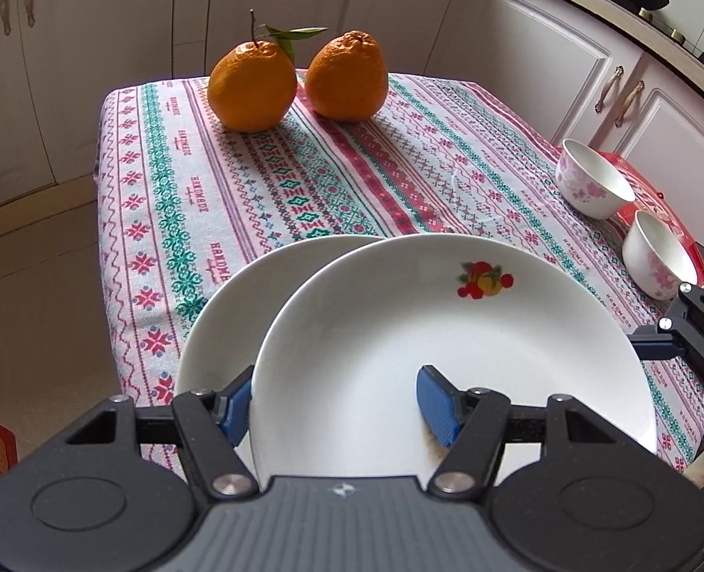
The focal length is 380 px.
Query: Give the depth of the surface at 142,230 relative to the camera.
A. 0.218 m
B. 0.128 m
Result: A
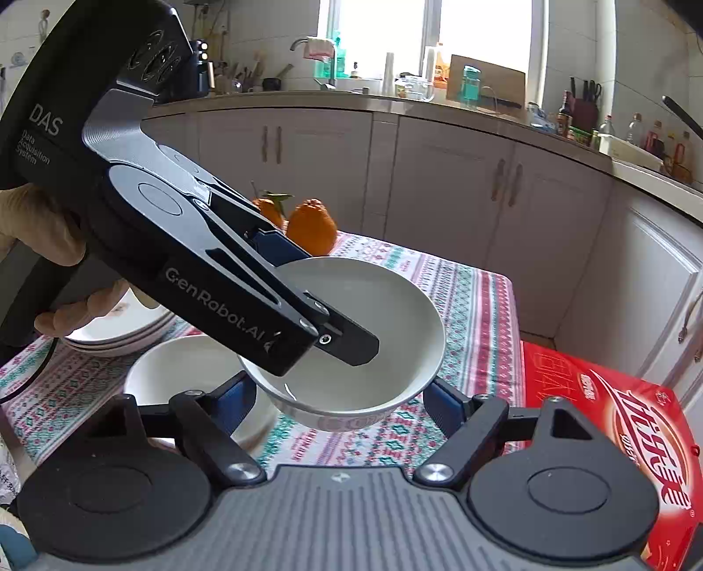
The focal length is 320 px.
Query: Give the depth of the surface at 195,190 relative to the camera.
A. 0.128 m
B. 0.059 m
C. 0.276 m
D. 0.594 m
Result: A
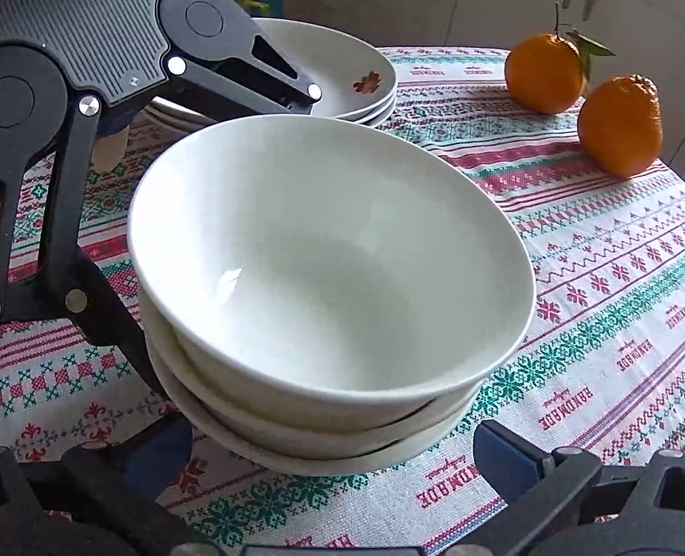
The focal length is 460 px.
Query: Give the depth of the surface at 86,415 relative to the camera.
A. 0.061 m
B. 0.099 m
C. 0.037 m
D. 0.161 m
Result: D
